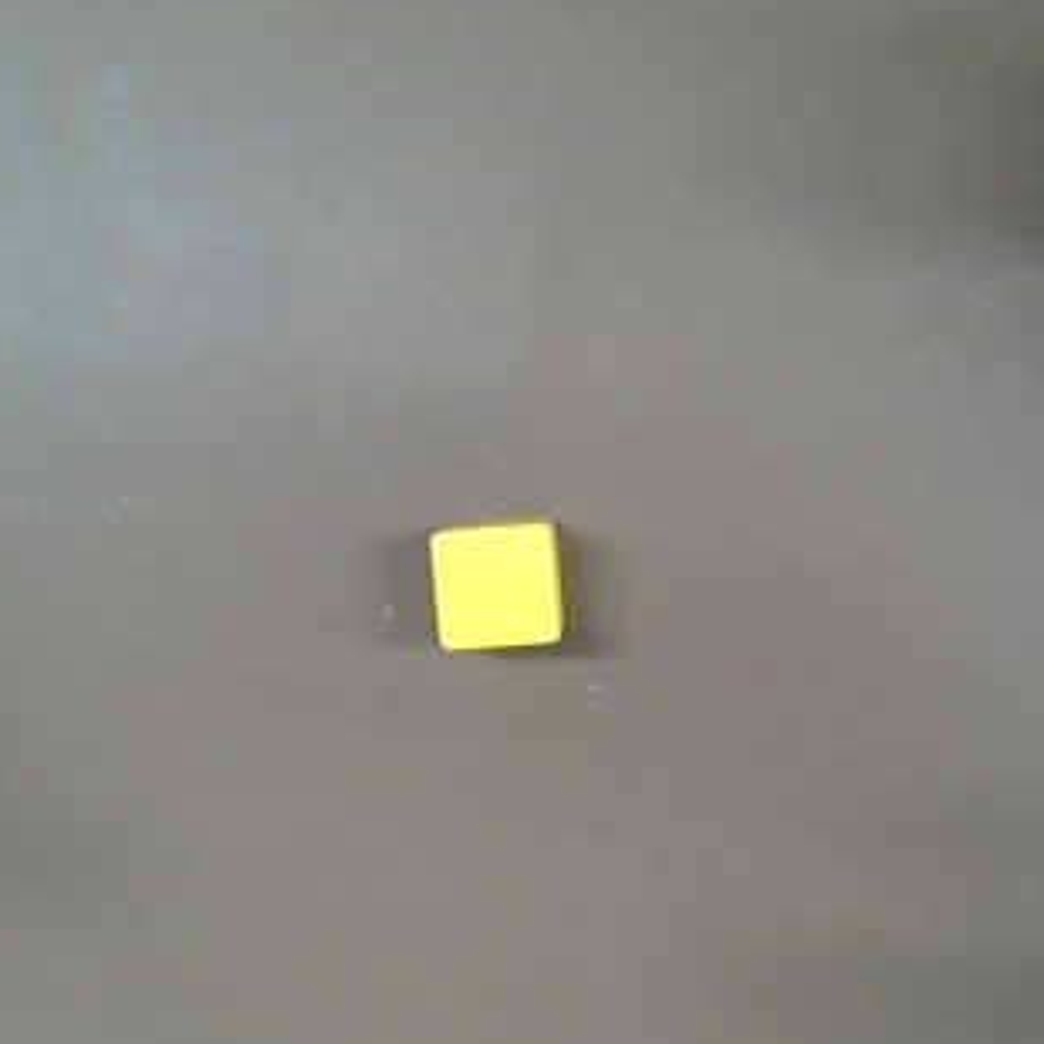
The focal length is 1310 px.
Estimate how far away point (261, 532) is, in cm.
59.4
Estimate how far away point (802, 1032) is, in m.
0.61
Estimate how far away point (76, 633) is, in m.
0.61
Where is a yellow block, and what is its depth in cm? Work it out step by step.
Location: (494, 572)
Edges: (493, 525), (502, 647)
Apparent size = √((502 − 493)² + (647 − 525)²) = 122 px
Real size ≈ 5.0 cm
Depth = focal length × real size ÷ apparent size = 1310 × 5.0 ÷ 122 = 53.7 cm
